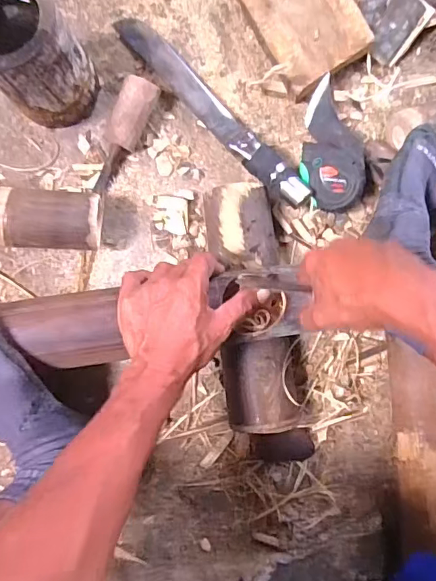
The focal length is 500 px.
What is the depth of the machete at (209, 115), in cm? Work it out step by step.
Opposite edges: (121, 19), (303, 204)
Actual span ≈ 31.2 cm
Span in pixels = √((303 - 121)² + (204 - 19)²) = 260 px
Depth = focal length · actual span / span in pixels = 500 · 31.2 / 260 = 60.0 cm
